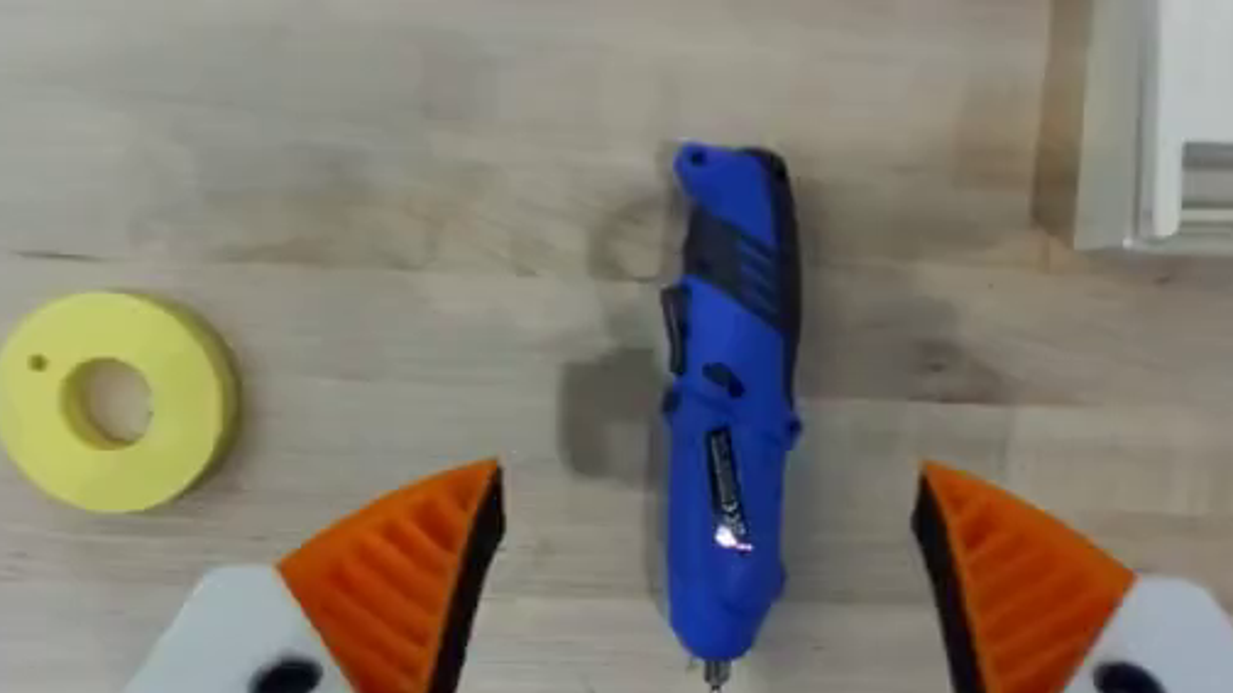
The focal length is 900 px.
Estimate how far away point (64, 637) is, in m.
0.387
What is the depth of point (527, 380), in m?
0.383
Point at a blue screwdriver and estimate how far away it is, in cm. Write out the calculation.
Pixel: (735, 297)
Edge pixels: (728, 149), (738, 656)
Apparent span = √((738 − 728)² + (656 − 149)²) = 507 px
Actual span ≈ 20.1 cm
Distance from the camera = focal length × actual span ÷ apparent span = 900 × 20.1 ÷ 507 = 35.7 cm
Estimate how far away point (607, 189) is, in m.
0.375
